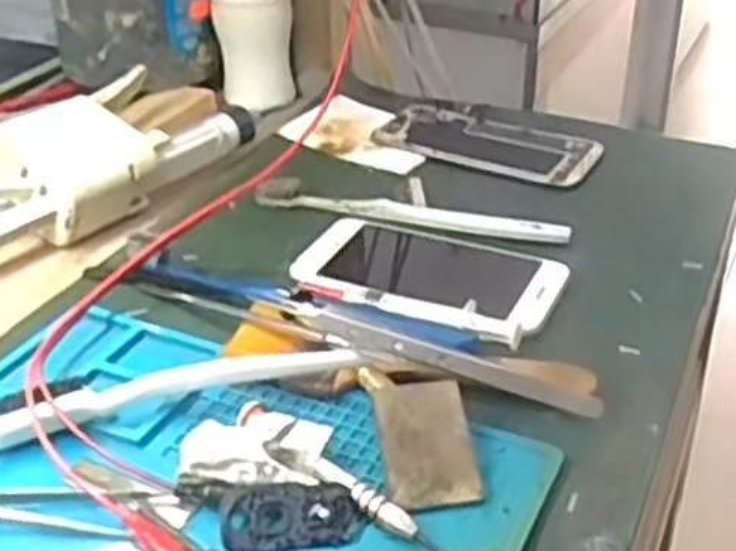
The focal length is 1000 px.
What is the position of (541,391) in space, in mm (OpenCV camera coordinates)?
(75, 50, 424)

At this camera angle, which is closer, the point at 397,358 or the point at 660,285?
the point at 397,358

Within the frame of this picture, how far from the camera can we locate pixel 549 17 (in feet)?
4.31

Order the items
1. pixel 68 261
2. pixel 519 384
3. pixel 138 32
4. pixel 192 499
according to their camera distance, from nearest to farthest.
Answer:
pixel 192 499 → pixel 519 384 → pixel 68 261 → pixel 138 32

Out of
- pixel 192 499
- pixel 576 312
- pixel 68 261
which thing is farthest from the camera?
pixel 68 261

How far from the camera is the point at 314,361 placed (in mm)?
431

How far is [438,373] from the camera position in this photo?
0.43 metres

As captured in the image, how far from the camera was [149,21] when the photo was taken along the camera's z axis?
0.67 meters

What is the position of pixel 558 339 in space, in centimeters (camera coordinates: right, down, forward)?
(9.0, 3.0, 46.4)

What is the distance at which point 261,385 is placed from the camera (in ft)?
1.43

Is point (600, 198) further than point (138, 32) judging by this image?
No

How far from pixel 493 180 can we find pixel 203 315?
211 mm

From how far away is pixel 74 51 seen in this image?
70.2cm

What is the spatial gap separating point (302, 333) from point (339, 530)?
4.28 inches

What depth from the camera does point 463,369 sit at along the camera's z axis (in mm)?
425

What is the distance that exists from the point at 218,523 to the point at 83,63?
0.42 metres

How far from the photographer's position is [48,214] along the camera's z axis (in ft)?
1.76

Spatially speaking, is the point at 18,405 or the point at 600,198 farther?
the point at 600,198

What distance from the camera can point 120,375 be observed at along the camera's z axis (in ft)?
1.48

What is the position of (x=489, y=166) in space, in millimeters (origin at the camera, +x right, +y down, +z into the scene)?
(78, -69, 631)

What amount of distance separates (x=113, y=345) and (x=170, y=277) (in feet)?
0.17

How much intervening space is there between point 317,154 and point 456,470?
29.9cm

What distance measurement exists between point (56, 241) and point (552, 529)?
319mm
